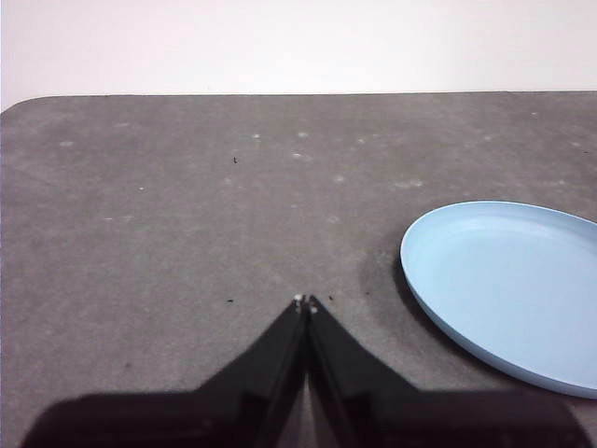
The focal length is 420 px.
point 105,92 or point 247,381 in front	point 247,381
line length point 384,179 to point 160,120	13.6 in
camera depth of point 482,227	14.8 in
point 530,379 camera depth	9.2 in
more distant of point 160,120 / point 384,179	point 160,120
